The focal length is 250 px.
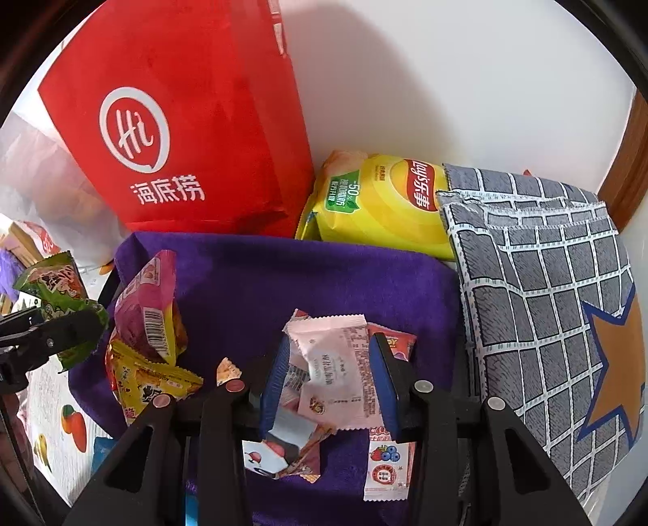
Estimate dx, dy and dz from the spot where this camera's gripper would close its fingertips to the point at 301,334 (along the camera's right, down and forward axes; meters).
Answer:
(-0.018, 0.001, 0.023)

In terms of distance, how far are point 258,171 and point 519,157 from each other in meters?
0.301

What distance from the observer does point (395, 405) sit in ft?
0.227

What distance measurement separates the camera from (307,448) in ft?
0.328

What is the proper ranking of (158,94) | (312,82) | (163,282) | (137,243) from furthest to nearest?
(137,243), (312,82), (163,282), (158,94)

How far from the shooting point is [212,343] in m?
0.191

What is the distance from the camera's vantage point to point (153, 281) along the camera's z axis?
0.164 m

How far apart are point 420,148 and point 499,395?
0.826ft

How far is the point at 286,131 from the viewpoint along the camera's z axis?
6.59 inches

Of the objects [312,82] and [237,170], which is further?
[312,82]

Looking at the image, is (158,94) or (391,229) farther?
(391,229)

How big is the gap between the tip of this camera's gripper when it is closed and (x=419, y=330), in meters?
0.068

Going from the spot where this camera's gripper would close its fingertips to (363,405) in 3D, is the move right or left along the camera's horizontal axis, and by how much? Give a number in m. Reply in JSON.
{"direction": "right", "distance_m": 0.018}

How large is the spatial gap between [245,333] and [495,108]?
13.29 inches

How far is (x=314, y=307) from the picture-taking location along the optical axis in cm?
19.5

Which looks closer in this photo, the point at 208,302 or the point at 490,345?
the point at 490,345

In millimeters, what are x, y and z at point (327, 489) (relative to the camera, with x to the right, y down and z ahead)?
(-1, 149, 126)

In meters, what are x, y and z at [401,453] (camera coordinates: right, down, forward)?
(0.040, 0.098, 0.108)

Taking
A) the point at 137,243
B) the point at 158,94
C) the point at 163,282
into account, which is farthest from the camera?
the point at 137,243

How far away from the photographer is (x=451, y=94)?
181mm

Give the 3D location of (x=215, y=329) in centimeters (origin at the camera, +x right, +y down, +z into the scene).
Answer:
(-9.9, 4.8, 19.7)

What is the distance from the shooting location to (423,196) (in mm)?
207

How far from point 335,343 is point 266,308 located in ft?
0.257

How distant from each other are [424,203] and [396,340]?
0.123m

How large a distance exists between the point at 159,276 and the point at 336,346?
15.1 cm

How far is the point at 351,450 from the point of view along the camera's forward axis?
0.452ft

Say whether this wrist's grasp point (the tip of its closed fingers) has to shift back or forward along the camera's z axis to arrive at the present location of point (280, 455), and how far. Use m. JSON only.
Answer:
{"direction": "back", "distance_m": 0.039}
